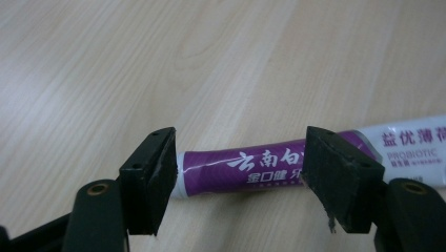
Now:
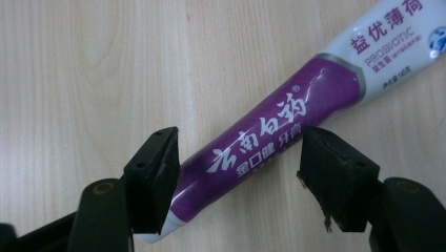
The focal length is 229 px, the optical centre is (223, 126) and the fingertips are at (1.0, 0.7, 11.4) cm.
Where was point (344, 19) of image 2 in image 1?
[385, 119]
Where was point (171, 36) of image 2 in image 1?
[250, 66]
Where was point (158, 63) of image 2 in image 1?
[230, 78]
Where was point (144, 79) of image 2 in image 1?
[214, 83]
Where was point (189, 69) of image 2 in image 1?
[250, 94]
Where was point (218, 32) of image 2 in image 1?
[285, 80]
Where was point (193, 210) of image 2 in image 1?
[200, 188]
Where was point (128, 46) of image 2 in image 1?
[216, 57]
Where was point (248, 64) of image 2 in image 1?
[296, 113]
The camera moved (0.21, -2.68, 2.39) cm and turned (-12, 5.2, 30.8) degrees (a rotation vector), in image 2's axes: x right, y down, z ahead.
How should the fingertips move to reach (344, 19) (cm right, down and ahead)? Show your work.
Same point in image 1: (385, 119)
Lens distortion: small
With the camera's turn undone = (385, 119) rotated by (12, -5.2, -30.8) degrees = (327, -5)
Parallax in y = -5 - 19 = -24 px
Pixels from centre = -5 - 126 = -131 px
Depth = (focal length * move down - pixels from centre * move ahead) / parallax = (229 * (-2.68) - (-131) * 2.39) / (-24) = (-613.72 - (-313.09)) / (-24) = -300.63 / (-24) = 12.5 cm
Right of the camera = (x - centre x) * depth / focal length = (344 - 223) * 12.5 / 229 = 6.6 cm
Down from the camera = (y - centre y) * depth / focal length = (19 - 126) * 12.5 / 229 = -5.8 cm
Offset = (right, down, depth) - fingertips = (6.6, -5.8, 12.5) - (1.0, 0.7, 11.4) = (5.6, -6.5, 1.1) cm
Would closing now pinch that exact spot? no
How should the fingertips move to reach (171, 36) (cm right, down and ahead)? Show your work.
Same point in image 1: (250, 66)
Lens distortion: small
With the camera's turn undone = (250, 66) rotated by (12, -5.2, -30.8) degrees = (181, 13)
Parallax in y = 13 - 36 = -23 px
Pixels from centre = 13 - 126 = -113 px
Depth = (focal length * move down - pixels from centre * move ahead) / parallax = (229 * (-2.68) - (-113) * 2.39) / (-23) = (-613.72 - (-270.07)) / (-23) = -343.65 / (-23) = 14.9 cm
Right of the camera = (x - centre x) * depth / focal length = (171 - 223) * 14.9 / 229 = -3.4 cm
Down from the camera = (y - centre y) * depth / focal length = (36 - 126) * 14.9 / 229 = -5.9 cm
Offset = (right, down, depth) - fingertips = (-3.4, -5.9, 14.9) - (1.0, 0.7, 11.4) = (-4.4, -6.6, 3.5) cm
Would closing now pinch that exact spot? no
